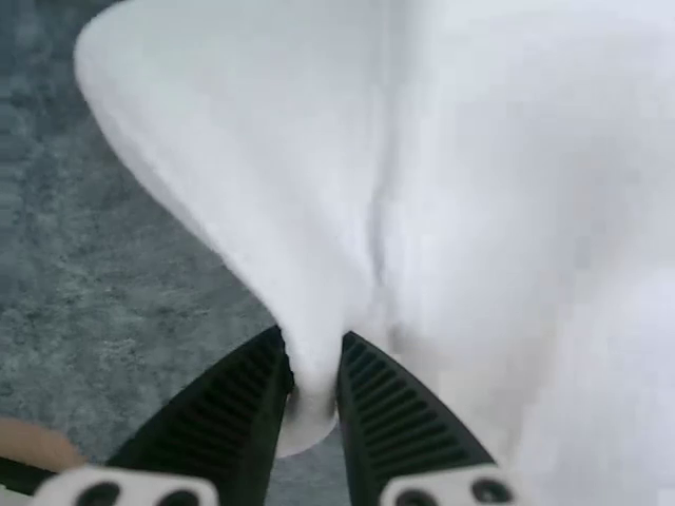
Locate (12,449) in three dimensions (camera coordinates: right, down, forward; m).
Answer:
(-0.110, 0.064, 0.155)

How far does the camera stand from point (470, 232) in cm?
12.4

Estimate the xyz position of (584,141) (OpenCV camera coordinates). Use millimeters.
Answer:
(57, -27, 116)

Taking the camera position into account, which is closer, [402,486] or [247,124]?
[402,486]

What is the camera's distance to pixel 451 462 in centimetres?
8.2

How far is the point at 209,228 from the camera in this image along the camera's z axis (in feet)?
0.385

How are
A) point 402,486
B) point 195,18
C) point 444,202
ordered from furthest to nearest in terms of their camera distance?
point 444,202, point 195,18, point 402,486

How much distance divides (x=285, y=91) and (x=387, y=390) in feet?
0.228

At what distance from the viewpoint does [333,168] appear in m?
0.114

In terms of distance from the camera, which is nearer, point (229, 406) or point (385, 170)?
point (229, 406)

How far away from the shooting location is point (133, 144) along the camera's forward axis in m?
0.108

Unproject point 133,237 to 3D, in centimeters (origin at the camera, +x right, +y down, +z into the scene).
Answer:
(-5.6, -0.4, 12.4)

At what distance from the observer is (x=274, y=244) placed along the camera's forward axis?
11.9 cm

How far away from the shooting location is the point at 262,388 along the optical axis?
101 mm

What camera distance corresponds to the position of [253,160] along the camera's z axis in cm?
11.2

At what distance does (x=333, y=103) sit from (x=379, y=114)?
11mm

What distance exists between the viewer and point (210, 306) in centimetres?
13.4

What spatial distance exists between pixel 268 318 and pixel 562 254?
0.083 metres

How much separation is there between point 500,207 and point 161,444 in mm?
93

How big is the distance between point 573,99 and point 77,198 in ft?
0.399

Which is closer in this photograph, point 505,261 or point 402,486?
point 402,486

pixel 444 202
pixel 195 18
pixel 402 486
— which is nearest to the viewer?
pixel 402 486

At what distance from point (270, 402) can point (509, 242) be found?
0.073 metres
